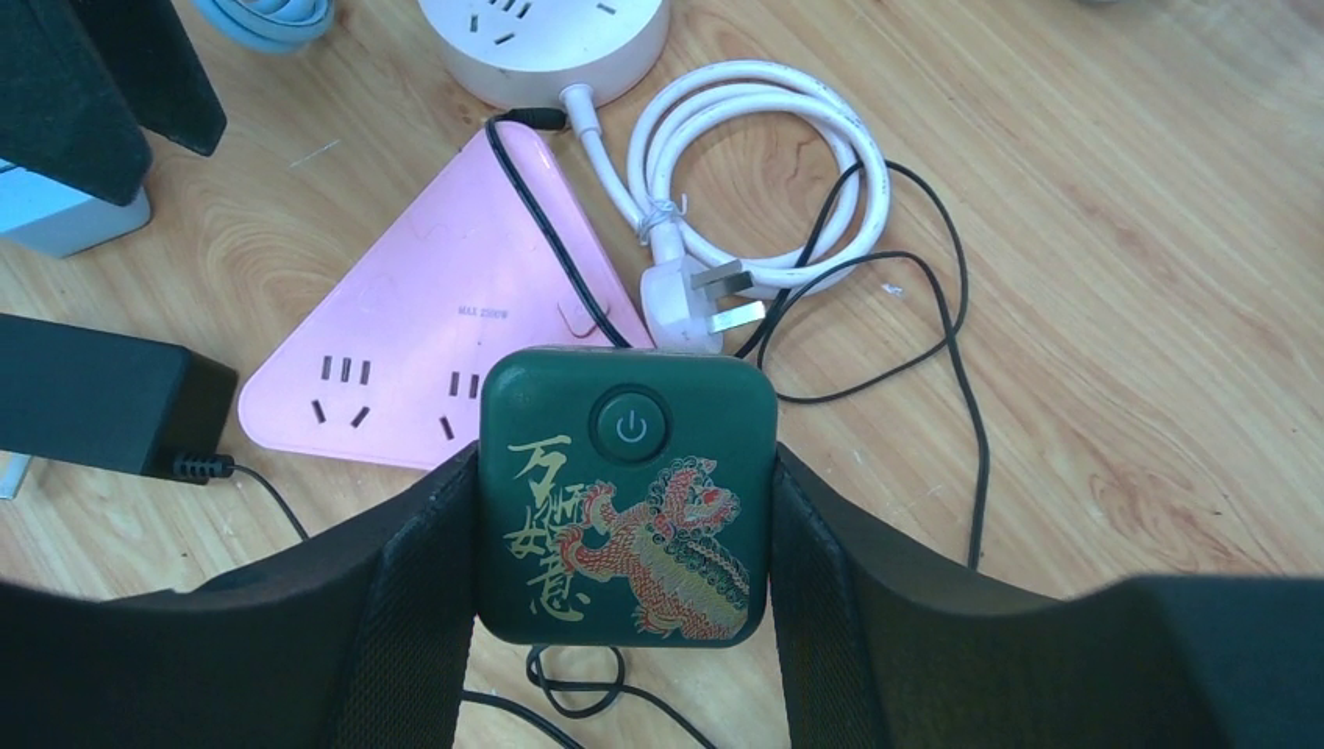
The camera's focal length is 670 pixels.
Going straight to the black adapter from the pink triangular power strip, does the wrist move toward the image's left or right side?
Left
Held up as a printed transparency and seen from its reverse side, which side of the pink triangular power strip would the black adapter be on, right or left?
Right
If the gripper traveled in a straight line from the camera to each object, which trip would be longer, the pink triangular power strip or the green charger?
The pink triangular power strip
